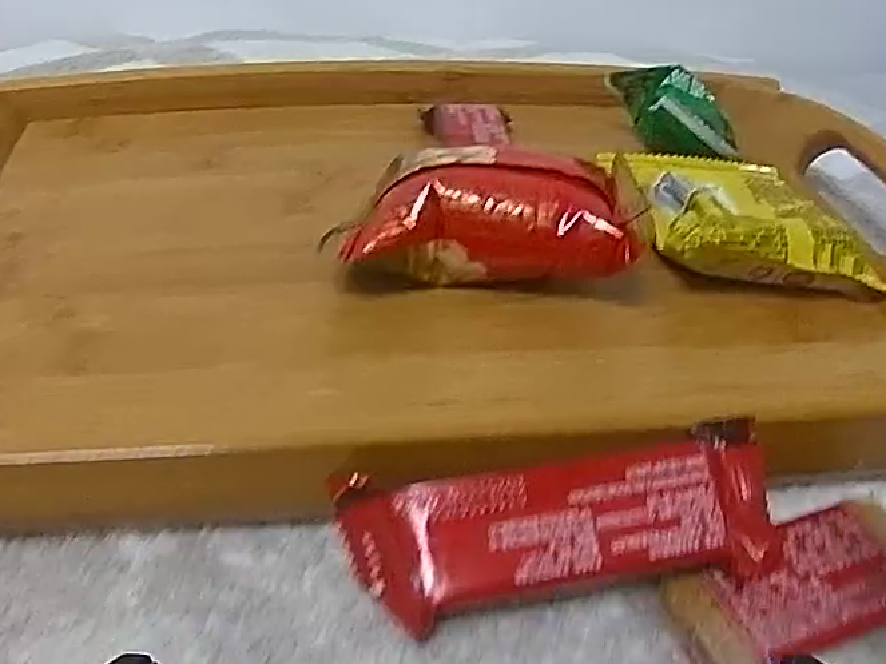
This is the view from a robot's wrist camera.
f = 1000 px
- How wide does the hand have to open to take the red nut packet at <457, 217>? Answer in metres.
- 0.040 m
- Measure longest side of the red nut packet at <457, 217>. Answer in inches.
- 2.9 in
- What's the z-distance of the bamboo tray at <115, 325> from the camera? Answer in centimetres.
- 26.6 cm
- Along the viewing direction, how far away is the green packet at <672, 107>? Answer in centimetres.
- 34.8 cm
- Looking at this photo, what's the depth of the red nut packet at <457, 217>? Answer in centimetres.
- 27.1 cm
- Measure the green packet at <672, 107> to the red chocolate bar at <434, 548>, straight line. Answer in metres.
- 0.221 m
